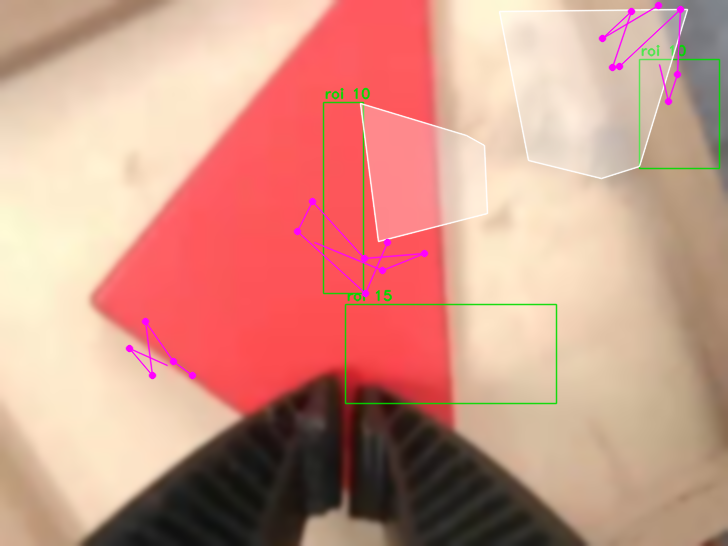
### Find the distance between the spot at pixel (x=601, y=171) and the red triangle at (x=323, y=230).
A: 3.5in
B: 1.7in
B

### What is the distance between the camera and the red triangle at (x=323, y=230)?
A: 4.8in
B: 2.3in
A

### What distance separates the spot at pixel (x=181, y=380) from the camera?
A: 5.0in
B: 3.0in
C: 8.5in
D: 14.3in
A

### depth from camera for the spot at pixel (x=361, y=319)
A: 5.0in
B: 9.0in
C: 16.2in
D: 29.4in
A

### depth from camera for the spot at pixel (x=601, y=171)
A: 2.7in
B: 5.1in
B

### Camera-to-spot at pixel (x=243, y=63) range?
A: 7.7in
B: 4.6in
B

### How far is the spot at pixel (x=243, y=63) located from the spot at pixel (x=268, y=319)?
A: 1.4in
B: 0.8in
A

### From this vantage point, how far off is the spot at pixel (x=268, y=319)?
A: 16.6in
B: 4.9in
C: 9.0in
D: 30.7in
B

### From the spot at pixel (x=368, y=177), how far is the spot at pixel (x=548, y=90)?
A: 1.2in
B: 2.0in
A

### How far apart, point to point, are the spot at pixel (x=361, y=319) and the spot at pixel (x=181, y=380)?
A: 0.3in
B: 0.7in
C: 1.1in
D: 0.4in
C

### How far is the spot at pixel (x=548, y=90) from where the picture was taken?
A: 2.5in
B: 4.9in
B

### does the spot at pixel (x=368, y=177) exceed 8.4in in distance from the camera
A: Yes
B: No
B

